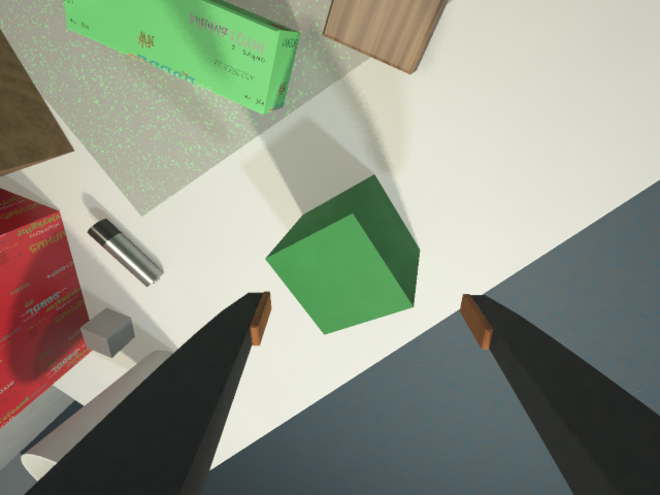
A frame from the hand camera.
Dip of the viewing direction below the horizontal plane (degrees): 55 deg
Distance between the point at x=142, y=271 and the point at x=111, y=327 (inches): 3.2 in
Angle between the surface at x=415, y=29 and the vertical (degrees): 90 deg
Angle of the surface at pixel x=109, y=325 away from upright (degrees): 0 deg
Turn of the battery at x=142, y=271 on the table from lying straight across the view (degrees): 47 deg
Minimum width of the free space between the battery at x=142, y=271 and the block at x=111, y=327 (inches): 2.6 in
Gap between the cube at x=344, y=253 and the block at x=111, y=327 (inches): 7.5 in
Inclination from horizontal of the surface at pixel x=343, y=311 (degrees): 0 deg
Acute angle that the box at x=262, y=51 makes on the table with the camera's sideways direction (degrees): 19 deg
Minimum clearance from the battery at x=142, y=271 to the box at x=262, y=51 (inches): 4.3 in
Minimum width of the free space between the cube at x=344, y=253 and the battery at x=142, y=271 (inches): 4.5 in
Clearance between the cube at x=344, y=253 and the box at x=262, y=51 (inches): 1.8 in
